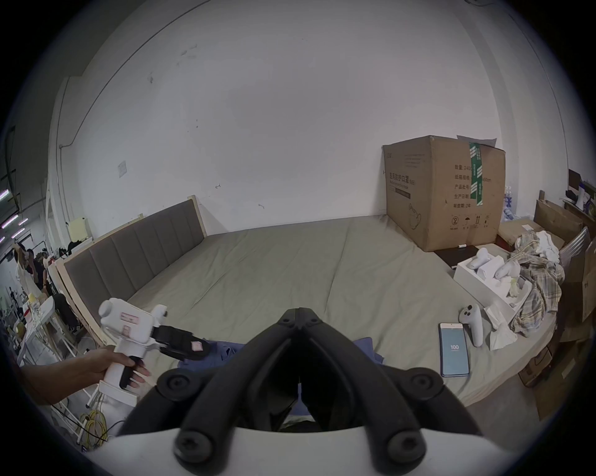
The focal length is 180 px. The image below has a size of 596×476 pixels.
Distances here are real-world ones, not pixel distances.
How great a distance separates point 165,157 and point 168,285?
121.9 centimetres

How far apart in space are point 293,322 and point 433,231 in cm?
78.7

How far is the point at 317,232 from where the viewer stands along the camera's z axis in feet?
3.49

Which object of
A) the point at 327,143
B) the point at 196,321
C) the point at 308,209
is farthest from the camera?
the point at 308,209

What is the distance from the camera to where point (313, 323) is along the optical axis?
8.7 centimetres

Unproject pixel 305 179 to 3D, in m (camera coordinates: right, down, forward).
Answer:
(0.057, -0.410, 1.185)

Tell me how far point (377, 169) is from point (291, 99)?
0.77 meters

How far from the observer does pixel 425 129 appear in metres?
0.89

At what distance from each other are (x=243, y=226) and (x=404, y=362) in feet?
4.42

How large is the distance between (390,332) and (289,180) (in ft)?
3.61

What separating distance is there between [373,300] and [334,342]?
0.48 metres

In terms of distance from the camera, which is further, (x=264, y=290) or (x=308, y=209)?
(x=308, y=209)

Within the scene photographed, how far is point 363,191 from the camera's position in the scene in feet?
3.81

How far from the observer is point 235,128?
1.08 m

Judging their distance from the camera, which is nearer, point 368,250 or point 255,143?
point 368,250

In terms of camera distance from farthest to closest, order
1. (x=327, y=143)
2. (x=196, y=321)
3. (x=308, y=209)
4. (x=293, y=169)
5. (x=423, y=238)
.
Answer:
(x=308, y=209)
(x=293, y=169)
(x=327, y=143)
(x=423, y=238)
(x=196, y=321)

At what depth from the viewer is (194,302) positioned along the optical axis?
58.7cm

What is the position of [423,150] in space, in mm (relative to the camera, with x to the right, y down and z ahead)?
(514, -360, 539)

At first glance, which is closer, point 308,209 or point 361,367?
point 361,367

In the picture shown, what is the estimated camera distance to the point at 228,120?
106.1 centimetres

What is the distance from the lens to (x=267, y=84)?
92.7 centimetres

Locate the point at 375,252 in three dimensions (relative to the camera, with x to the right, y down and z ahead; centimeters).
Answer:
(34.2, 6.4, 72.4)

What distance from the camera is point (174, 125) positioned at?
1.08m
